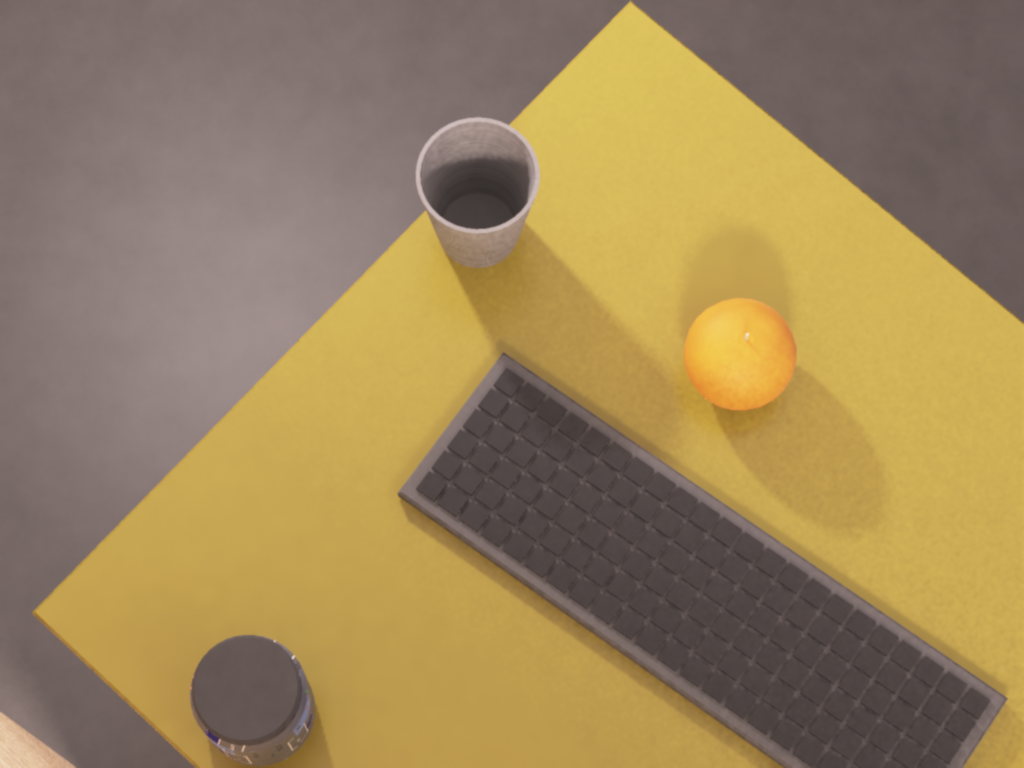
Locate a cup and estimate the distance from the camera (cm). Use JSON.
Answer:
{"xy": [477, 188], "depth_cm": 171.8}

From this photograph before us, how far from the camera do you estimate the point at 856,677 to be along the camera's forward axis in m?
1.612

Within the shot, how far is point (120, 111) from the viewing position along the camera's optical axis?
2.590 metres

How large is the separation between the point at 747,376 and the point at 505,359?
0.590 ft

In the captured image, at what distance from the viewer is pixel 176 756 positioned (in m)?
2.388

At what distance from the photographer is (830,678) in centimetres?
161.2

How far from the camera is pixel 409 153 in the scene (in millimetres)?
2580

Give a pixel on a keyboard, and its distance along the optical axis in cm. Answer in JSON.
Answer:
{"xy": [691, 587], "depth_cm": 163.2}

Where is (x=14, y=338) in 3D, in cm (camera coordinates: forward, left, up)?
(251.3, 54.1, 5.0)

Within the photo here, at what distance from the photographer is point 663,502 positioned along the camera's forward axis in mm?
1649

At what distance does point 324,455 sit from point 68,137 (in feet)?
3.386

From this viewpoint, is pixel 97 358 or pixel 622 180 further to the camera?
pixel 97 358

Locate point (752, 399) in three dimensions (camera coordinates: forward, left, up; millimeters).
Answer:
(1634, -170, -11)

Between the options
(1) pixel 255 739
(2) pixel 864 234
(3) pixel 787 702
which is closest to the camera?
(1) pixel 255 739

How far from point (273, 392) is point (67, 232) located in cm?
93.8

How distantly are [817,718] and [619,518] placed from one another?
19.7 centimetres

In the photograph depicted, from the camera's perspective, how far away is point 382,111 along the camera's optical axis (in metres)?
2.594

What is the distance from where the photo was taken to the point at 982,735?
1606 millimetres

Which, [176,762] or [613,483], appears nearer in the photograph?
[613,483]
